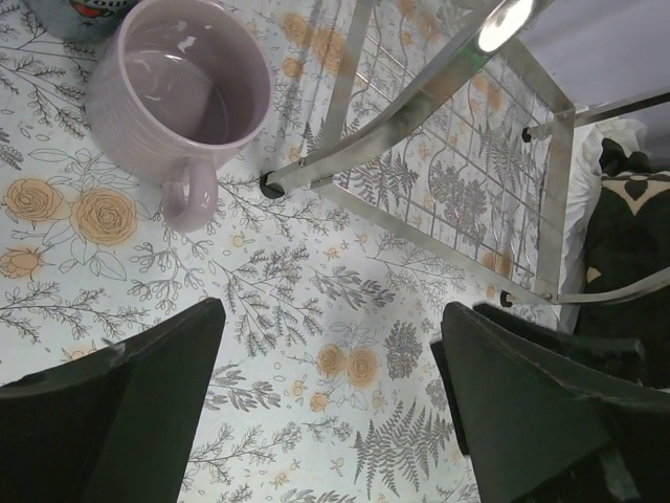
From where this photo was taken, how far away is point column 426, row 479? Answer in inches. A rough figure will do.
18in.
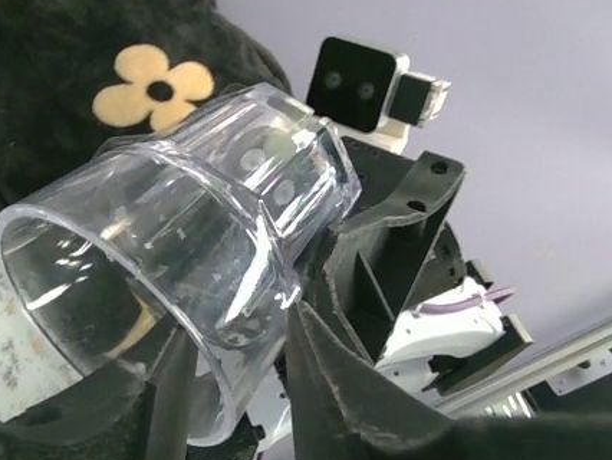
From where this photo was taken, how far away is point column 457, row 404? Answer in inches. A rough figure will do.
34in.
